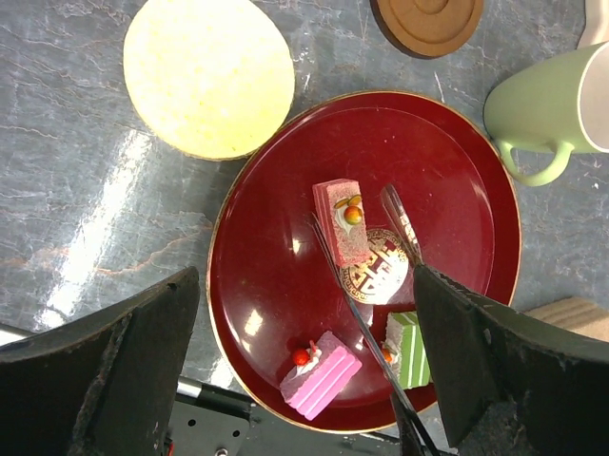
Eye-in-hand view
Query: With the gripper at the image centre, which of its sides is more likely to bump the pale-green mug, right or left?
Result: Right
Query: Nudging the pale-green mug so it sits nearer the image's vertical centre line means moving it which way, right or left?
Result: Left
